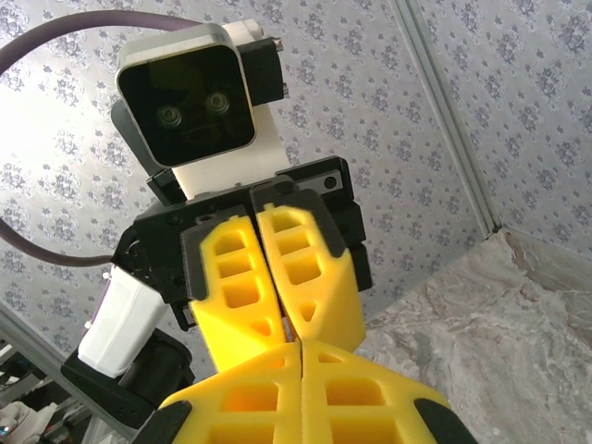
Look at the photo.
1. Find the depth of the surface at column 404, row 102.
That's 79.8 centimeters.
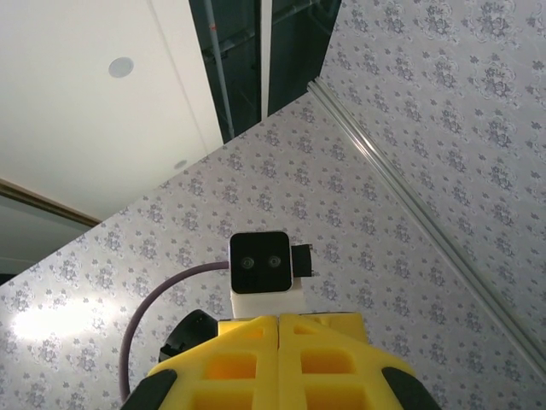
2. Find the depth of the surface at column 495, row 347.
That's 76.5 centimeters.
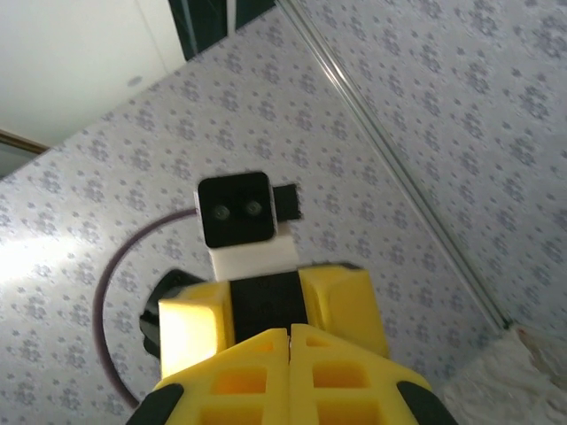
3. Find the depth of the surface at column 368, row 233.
That's 82.4 centimeters.
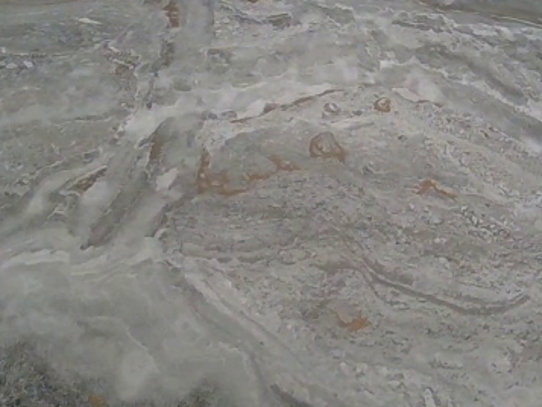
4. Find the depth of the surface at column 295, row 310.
That's 18.2 centimeters.
